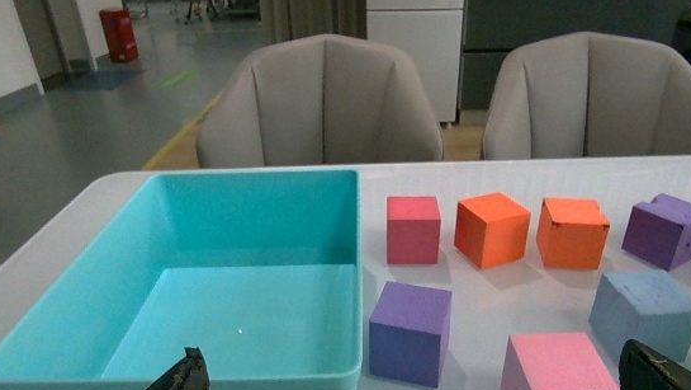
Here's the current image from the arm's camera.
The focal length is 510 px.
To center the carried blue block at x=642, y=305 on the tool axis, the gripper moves 228 millimetres right and 184 millimetres down.
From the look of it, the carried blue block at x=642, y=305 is 413 millimetres from the camera.
